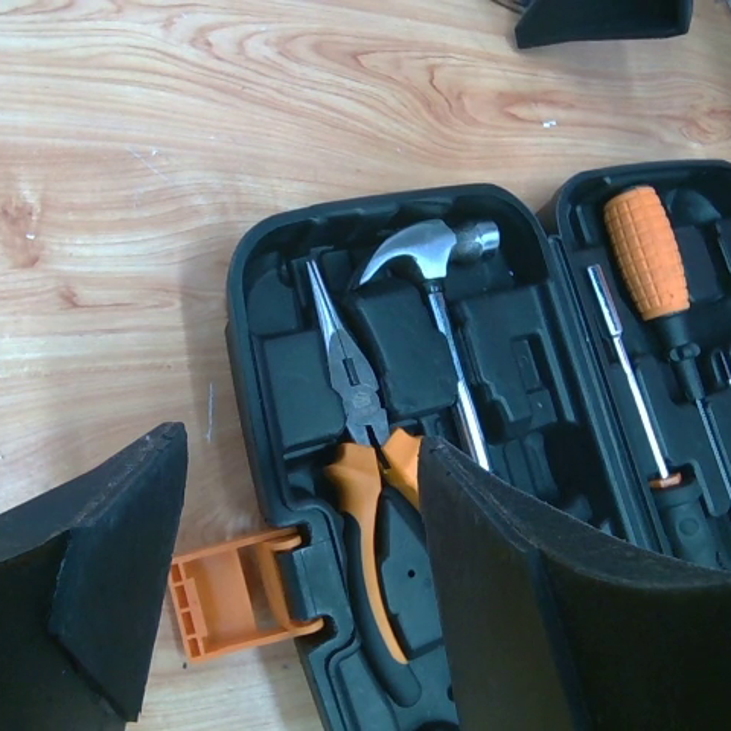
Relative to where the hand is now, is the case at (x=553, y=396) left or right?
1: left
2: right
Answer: 2: right
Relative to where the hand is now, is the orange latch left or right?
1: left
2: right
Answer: 1: left
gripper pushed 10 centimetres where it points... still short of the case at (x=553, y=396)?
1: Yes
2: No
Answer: 2: No
